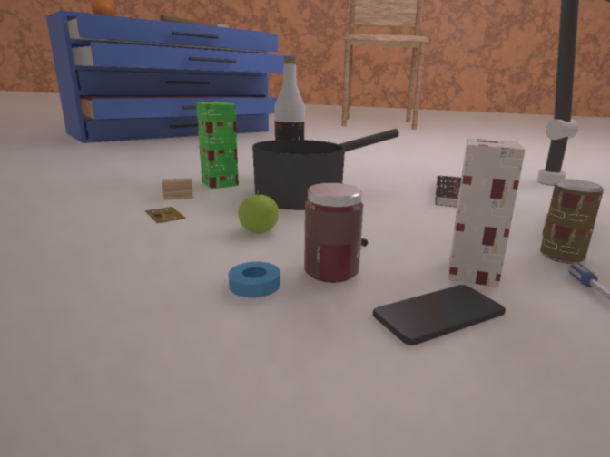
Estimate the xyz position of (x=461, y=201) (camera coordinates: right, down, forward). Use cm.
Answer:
(20.5, -3.5, 54.1)

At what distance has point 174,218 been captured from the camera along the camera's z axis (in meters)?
0.805

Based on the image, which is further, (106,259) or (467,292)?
(106,259)

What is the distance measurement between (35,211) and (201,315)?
53.3 centimetres

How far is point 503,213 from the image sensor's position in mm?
528

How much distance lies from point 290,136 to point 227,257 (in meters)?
0.499

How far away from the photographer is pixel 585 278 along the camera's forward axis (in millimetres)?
556

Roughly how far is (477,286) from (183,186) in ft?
2.070

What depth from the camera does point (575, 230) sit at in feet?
2.015

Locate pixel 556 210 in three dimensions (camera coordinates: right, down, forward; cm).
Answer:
(38.7, -2.7, 62.7)

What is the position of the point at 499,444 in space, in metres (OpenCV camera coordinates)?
(0.151, 0.168, 0.319)

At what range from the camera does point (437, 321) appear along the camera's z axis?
467 mm

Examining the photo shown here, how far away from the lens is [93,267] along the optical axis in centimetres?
60.8

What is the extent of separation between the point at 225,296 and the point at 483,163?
14.27 inches

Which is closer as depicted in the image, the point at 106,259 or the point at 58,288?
the point at 58,288

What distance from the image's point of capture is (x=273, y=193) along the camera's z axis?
0.872m

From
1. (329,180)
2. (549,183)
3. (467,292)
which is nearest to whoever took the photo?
(467,292)

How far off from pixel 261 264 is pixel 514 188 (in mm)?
341

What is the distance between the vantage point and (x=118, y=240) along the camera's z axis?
70.3 centimetres

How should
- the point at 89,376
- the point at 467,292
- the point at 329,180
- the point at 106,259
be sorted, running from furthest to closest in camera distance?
the point at 329,180 → the point at 106,259 → the point at 467,292 → the point at 89,376

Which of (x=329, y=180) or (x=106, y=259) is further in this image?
(x=329, y=180)

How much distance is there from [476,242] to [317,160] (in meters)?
0.385

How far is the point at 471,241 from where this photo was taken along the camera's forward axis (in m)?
0.553
